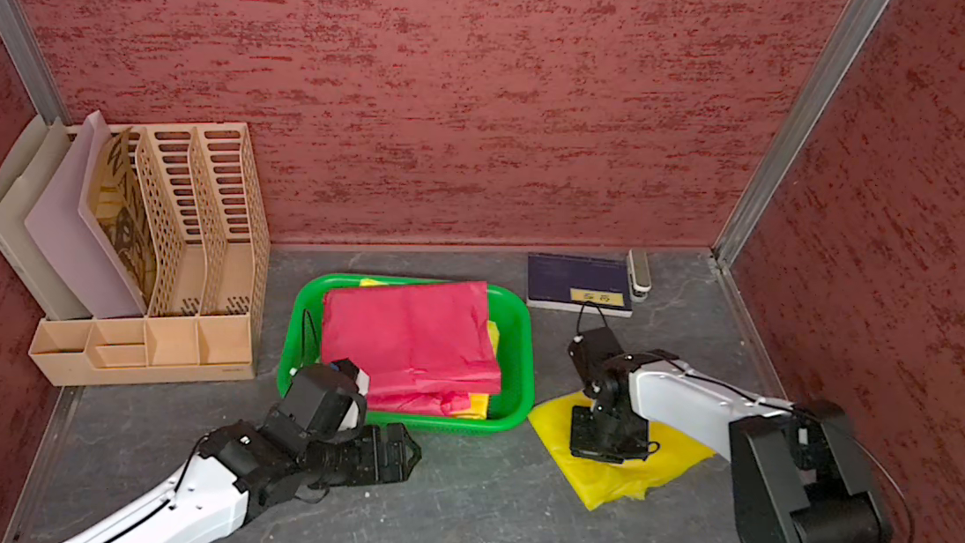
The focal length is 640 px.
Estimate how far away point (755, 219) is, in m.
1.178
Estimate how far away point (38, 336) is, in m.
0.983
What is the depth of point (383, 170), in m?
1.128
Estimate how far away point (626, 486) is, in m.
0.915
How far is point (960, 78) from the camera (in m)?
0.761
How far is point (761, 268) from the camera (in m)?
1.163
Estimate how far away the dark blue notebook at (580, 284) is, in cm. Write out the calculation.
Opposite edges: (529, 280), (631, 287)
True size ≈ 18.3 cm
Size in the image = √((631 - 529)² + (287 - 280)²) = 102 px
Depth = focal length · true size / size in the image = 640 · 18.3 / 102 = 114.8 cm
